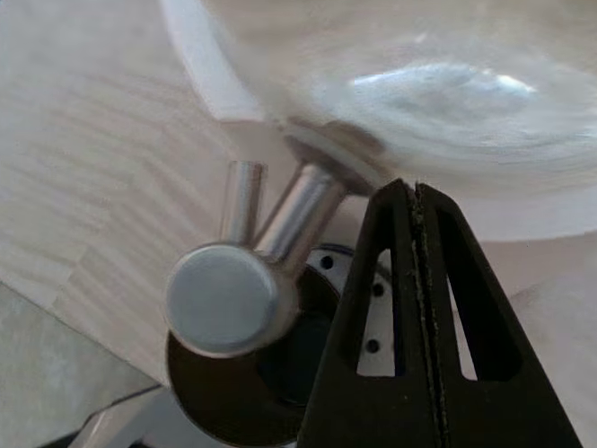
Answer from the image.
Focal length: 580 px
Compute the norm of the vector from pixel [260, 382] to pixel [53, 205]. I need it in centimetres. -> 28.3 centimeters
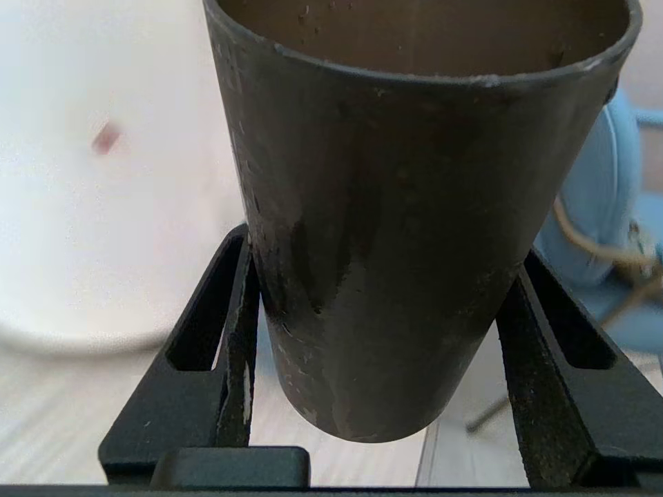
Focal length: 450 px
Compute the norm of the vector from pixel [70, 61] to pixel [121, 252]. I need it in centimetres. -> 10.3 centimeters
